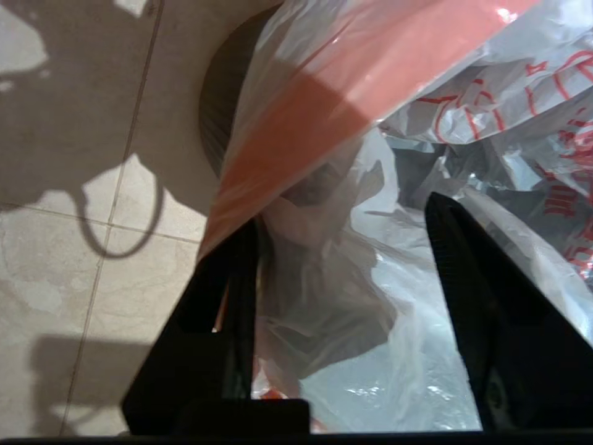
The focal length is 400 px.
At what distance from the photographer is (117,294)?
420mm

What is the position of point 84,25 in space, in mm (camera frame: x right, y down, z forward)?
(-173, -160, 331)

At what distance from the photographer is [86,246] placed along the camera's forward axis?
0.394 m

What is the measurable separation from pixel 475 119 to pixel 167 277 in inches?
13.45

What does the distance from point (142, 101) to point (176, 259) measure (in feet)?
0.528

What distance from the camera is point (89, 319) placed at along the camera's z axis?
0.421 meters

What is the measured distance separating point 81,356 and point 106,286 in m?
0.090

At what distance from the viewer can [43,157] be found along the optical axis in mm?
356

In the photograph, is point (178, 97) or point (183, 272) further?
point (183, 272)

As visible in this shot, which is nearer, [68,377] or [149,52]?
[149,52]

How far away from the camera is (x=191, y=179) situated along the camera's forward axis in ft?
1.314

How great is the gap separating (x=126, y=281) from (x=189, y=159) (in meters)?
0.145

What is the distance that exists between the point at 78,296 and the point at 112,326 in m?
0.049

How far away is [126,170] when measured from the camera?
1.245 feet

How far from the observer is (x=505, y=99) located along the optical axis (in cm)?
18.8

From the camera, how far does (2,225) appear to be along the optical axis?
365 mm

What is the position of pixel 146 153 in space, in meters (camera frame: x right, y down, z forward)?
(-0.140, -0.065, 0.380)

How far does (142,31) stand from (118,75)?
4.2cm

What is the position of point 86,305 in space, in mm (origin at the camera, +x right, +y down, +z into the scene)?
(-216, 85, 414)

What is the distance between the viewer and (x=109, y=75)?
0.348 m

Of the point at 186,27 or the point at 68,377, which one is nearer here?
the point at 186,27
